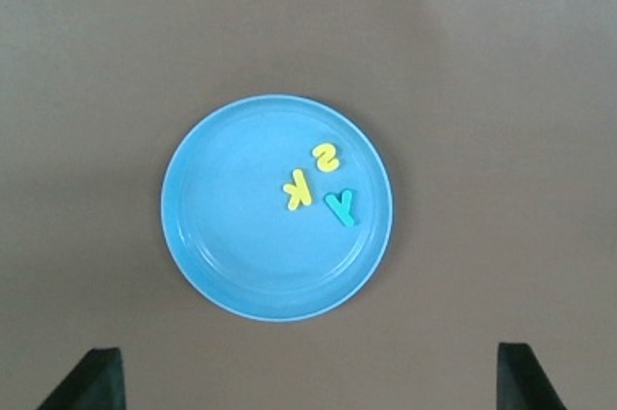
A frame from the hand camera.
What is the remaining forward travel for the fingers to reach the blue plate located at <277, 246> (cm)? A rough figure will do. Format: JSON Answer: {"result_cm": 39}
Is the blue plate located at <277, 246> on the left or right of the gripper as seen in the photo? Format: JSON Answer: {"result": "left"}
